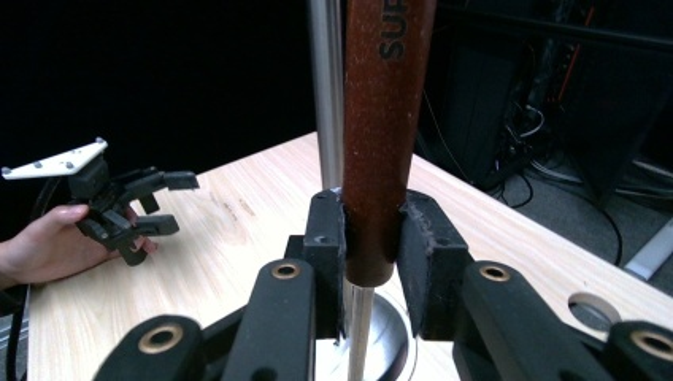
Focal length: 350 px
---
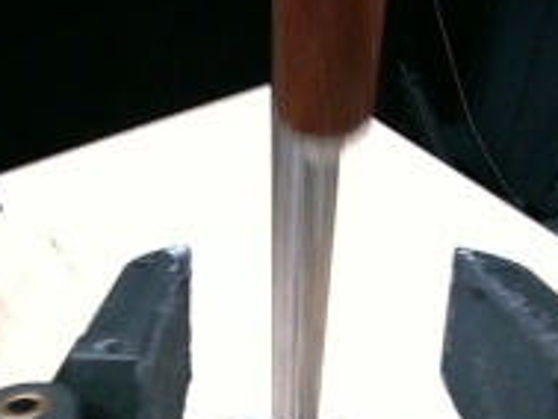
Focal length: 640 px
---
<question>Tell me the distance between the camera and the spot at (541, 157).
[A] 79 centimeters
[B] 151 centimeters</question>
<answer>B</answer>
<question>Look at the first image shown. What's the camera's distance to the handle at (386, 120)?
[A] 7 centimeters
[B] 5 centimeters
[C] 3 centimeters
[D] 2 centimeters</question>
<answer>A</answer>
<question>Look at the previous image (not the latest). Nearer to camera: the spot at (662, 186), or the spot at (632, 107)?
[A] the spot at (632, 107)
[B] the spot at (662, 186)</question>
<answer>A</answer>
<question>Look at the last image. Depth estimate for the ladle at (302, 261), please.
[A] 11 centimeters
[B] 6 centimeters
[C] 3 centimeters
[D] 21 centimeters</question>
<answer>D</answer>
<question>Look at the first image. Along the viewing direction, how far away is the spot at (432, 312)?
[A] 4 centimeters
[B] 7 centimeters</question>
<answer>B</answer>
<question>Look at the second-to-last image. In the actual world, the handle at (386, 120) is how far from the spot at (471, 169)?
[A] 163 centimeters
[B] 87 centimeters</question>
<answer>A</answer>
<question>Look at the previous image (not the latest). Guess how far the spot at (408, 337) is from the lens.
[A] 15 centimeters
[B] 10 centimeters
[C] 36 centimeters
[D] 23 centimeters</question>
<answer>C</answer>
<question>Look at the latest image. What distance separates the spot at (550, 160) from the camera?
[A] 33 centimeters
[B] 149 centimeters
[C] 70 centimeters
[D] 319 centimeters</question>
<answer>B</answer>
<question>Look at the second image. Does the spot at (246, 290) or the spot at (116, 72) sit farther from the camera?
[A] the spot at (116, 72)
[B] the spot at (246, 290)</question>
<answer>A</answer>
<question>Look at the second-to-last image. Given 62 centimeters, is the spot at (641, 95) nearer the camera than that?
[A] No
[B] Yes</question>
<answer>A</answer>
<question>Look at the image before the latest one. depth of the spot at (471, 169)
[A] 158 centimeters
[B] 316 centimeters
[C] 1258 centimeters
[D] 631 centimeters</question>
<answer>A</answer>
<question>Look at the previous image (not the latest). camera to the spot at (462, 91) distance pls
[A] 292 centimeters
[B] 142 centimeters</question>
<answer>B</answer>
